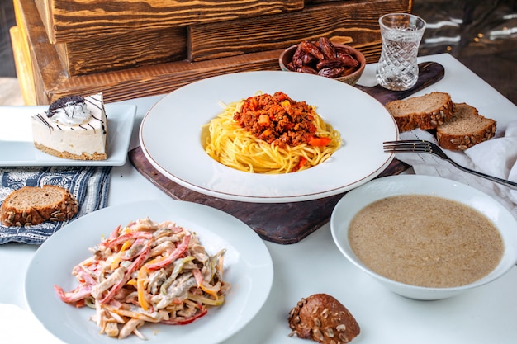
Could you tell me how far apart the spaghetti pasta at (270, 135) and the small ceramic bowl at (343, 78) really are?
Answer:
~190 mm
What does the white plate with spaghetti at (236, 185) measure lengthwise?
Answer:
Estimated 291 mm.
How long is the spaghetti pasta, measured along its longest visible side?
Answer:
Probably 153 mm.
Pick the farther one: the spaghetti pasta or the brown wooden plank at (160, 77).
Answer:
The brown wooden plank lies farther out.
